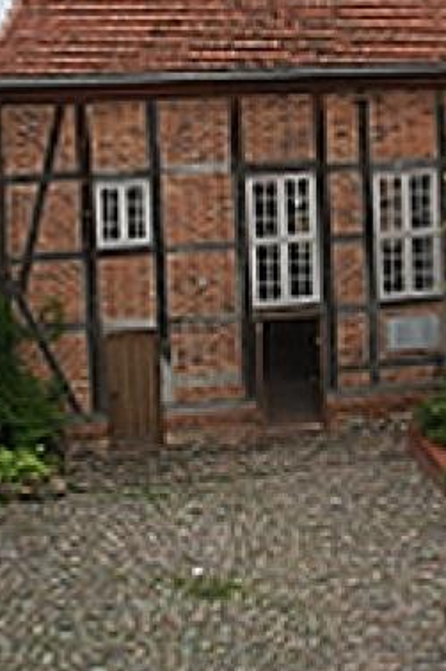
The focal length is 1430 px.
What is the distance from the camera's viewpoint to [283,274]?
16.4m

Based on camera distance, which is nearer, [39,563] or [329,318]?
[39,563]

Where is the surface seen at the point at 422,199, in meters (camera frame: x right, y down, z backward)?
(2.33, -1.59, -16.56)

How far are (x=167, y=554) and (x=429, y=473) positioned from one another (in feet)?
10.8

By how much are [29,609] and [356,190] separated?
23.8 feet

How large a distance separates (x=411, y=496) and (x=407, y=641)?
3975 millimetres

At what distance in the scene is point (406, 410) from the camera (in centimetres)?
1689

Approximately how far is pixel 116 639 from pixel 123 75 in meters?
7.44

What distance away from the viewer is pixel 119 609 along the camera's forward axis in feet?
35.2

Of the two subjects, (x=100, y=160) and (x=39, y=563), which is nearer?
(x=39, y=563)

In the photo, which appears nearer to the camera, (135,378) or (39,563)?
(39,563)

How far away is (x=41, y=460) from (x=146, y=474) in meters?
1.13

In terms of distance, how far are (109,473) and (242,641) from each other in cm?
577

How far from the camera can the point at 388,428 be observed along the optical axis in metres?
16.4

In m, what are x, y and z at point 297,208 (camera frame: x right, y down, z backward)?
(0.86, -1.46, -16.35)

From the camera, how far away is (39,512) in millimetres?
13994

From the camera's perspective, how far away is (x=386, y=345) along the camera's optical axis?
16722 millimetres

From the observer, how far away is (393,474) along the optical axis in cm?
1449

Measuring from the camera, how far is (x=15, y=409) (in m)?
15.6

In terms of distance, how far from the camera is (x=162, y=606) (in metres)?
10.8

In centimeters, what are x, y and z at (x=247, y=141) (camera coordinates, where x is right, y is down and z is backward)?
(28, -222, -1615)
